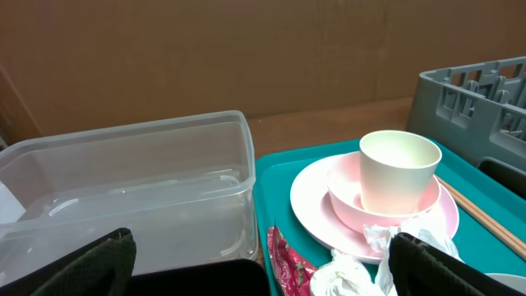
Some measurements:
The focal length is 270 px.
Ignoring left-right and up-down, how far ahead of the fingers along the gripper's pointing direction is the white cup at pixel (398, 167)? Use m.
0.145 m.
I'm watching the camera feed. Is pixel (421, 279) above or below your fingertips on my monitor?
Below.
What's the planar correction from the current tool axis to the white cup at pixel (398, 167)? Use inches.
Right by 5.0 in; down by 2.1 in.
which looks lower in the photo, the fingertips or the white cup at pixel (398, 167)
The fingertips.
